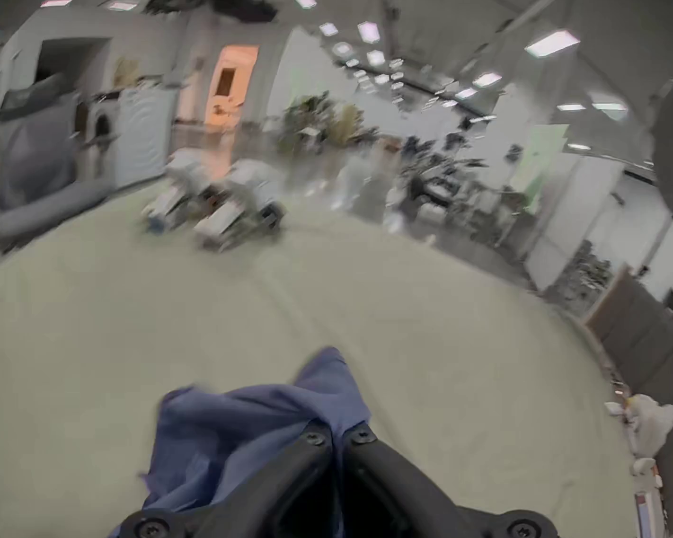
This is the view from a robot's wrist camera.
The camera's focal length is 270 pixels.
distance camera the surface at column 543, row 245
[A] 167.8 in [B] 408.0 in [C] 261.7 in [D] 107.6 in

D

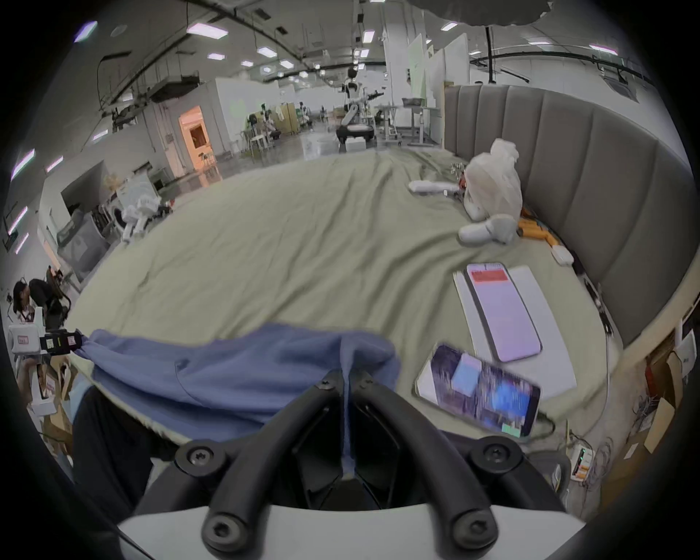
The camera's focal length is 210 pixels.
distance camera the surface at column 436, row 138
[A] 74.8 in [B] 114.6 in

B

